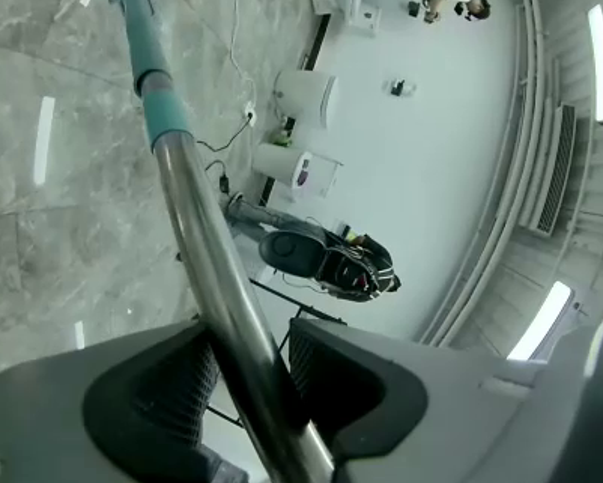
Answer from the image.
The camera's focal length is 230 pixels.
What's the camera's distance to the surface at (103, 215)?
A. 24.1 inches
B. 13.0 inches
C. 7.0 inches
A
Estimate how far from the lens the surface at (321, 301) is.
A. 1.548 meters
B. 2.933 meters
B
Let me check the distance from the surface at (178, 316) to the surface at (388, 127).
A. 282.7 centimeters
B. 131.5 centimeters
A
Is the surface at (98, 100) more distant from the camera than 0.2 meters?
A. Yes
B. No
A
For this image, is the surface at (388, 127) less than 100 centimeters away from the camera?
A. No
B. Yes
A
